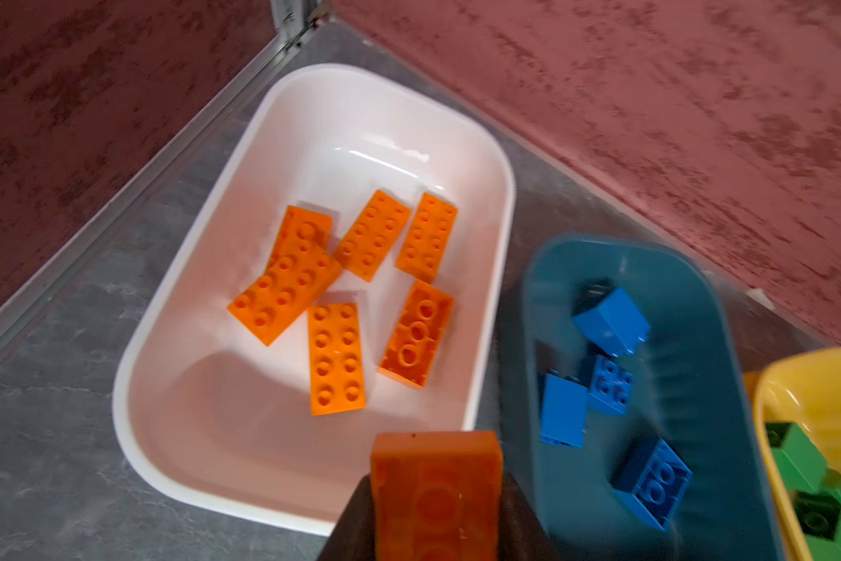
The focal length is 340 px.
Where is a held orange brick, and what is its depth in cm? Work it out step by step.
Pixel: (435, 539)
Edge pixels: (374, 517), (499, 517)
Size in the image = 499 - 374 = 125 px
Actual size ~ 2.8 cm
Distance = focal length * actual size / size in the image = 340 * 2.8 / 125 = 7.6 cm
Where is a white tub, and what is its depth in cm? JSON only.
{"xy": [416, 131], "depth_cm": 25.0}
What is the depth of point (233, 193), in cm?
18.8
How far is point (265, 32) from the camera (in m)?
0.34
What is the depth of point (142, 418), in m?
0.15
